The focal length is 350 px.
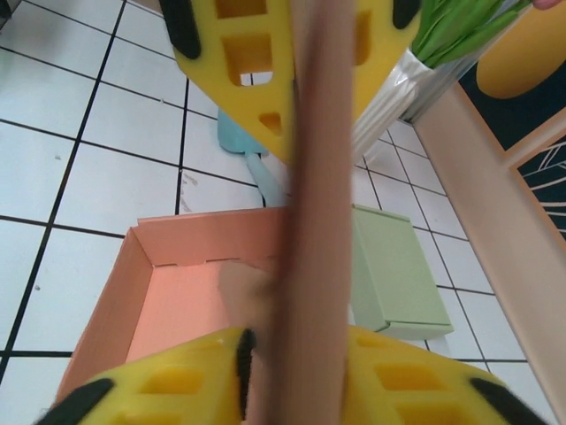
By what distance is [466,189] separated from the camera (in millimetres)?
670

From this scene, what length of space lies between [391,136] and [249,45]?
0.660m

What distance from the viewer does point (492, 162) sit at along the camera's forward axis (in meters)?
0.640

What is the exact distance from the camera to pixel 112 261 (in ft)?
0.941

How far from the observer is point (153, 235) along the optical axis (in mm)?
230

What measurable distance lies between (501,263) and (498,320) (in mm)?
113

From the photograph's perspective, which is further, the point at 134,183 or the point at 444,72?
the point at 444,72

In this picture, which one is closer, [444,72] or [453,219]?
[453,219]

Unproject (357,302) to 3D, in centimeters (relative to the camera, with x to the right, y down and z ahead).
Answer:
(8.2, 9.4, 38.0)

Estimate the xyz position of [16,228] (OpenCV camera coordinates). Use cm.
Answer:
(-20.4, 1.0, 26.5)

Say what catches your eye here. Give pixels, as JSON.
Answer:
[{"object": "blurred wall", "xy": [320, 222]}]

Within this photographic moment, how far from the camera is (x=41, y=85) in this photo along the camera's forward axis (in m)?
0.350

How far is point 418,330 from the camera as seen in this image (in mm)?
370

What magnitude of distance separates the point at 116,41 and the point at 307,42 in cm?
47.1

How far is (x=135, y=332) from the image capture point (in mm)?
214

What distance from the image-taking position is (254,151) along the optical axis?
439 millimetres

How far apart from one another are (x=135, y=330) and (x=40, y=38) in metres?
0.365

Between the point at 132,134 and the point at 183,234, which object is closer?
the point at 183,234
